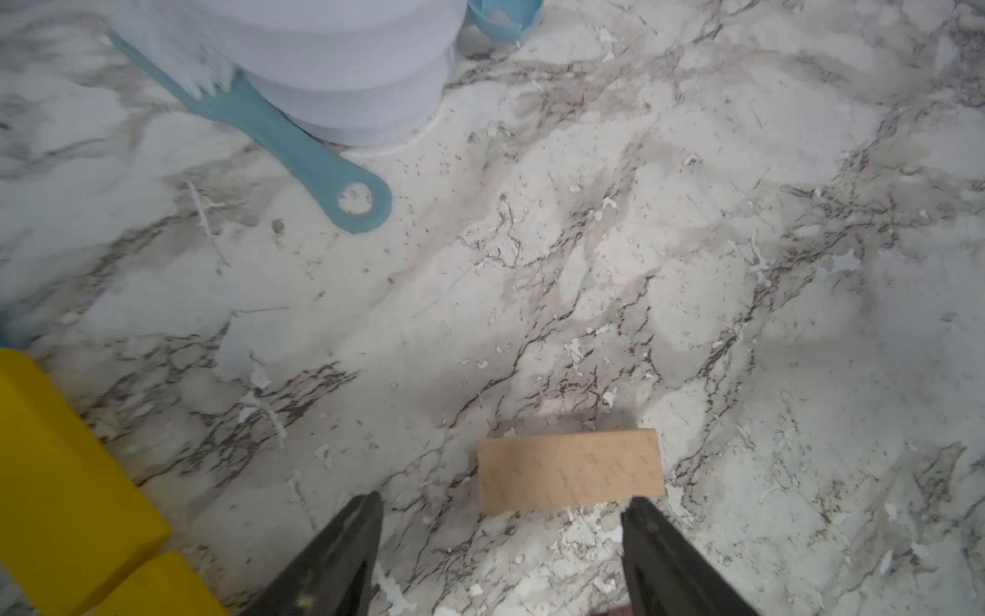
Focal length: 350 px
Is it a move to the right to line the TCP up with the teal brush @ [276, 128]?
no

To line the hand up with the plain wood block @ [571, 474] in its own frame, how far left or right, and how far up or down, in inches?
1.2in right, then 1.1in down

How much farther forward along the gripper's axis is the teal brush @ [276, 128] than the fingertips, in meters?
0.125m

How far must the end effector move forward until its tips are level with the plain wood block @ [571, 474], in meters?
0.034m

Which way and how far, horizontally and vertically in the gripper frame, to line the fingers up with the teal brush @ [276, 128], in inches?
4.2in left, then 3.4in up

